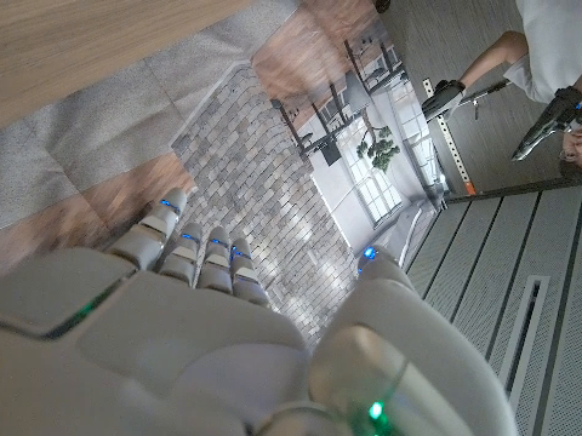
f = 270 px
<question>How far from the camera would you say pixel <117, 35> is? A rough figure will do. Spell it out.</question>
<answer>Thirty-six centimetres</answer>
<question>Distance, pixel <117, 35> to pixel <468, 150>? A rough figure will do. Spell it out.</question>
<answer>Two hundred twenty-nine centimetres</answer>
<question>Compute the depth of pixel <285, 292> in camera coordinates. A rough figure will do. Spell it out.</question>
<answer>Sixty-three centimetres</answer>
